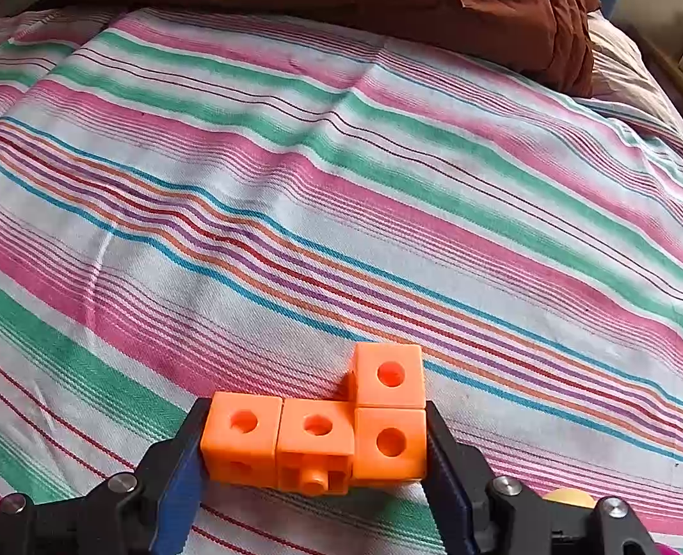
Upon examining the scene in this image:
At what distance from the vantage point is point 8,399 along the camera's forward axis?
0.092 meters

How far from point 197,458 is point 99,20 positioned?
0.355 metres

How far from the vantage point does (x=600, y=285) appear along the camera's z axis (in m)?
0.163

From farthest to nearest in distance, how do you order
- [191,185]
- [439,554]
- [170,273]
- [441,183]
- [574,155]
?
[574,155], [441,183], [191,185], [170,273], [439,554]

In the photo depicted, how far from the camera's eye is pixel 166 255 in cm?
13.2

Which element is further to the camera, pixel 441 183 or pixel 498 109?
pixel 498 109

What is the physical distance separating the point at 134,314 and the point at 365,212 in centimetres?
9.6

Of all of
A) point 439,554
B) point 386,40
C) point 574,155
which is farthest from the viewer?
point 386,40

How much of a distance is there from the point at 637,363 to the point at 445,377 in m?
0.107

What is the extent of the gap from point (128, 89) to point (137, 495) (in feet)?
0.680

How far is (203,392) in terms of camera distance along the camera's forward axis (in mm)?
111

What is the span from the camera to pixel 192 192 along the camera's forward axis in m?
0.149

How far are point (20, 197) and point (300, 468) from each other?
0.167 m

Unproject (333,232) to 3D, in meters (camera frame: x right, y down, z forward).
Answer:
(-0.003, -0.017, 0.151)

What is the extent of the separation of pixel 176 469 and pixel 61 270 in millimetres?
95

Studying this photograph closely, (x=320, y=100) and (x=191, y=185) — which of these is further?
(x=320, y=100)

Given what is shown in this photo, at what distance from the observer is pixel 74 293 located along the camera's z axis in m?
0.118

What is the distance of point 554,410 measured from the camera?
127 millimetres

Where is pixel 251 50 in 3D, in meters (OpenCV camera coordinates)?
(-0.054, -0.145, 0.215)

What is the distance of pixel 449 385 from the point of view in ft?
0.413

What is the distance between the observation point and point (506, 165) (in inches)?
7.60

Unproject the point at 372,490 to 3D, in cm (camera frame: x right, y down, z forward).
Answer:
(1.0, 6.2, 10.4)
